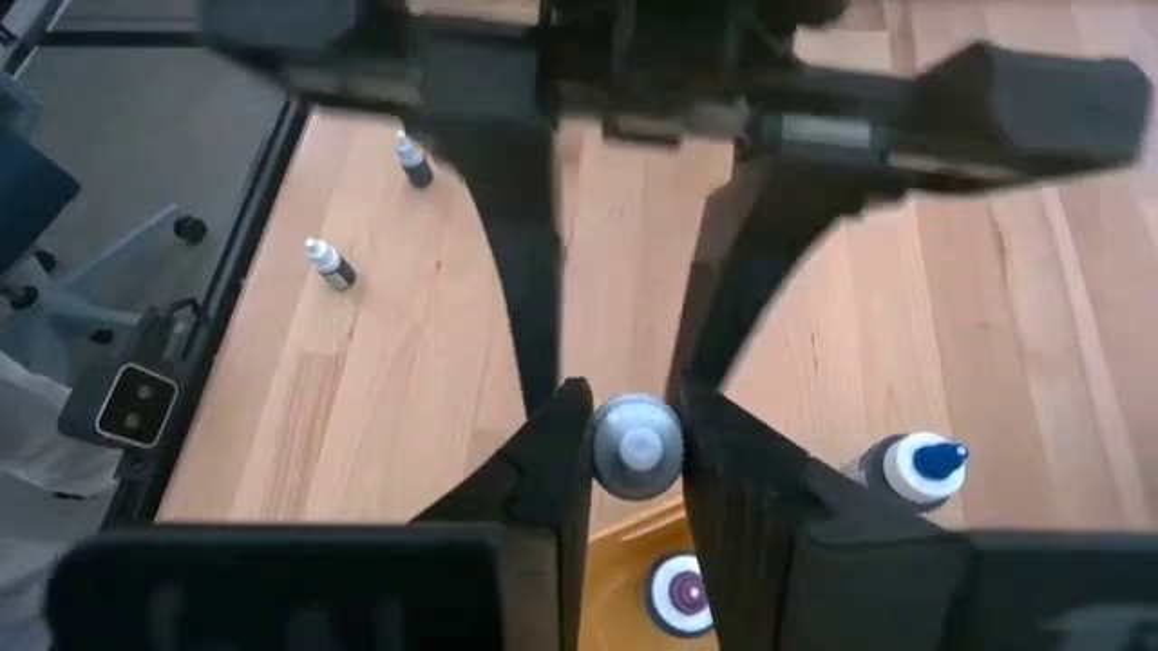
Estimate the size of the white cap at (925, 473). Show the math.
Real span ~ 2.9 cm
Edges: (925, 433), (925, 503)
Apparent span = 503 - 433 = 70 px
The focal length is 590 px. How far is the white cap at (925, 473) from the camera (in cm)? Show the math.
Depth = focal length * real span / apparent span = 590 * 2.9 / 70 = 24.4 cm
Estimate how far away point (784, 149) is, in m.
0.113
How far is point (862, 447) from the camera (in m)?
0.339
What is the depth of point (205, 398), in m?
0.390
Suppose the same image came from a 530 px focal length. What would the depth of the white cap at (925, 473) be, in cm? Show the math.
Depth = focal length * real span / apparent span = 530 * 2.9 / 70 = 22.0 cm
